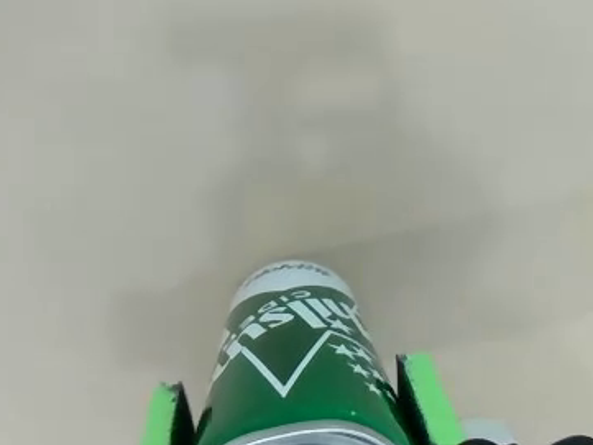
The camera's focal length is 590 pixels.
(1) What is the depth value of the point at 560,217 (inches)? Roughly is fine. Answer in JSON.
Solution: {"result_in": 10}
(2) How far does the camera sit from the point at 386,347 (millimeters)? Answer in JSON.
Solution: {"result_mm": 250}
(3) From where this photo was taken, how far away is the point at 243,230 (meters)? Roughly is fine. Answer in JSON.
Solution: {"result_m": 0.24}
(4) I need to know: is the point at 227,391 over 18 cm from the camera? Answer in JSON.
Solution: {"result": false}
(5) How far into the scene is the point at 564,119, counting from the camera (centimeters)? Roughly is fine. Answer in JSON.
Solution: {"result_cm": 24}
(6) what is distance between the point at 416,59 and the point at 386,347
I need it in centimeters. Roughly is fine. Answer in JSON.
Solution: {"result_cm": 12}
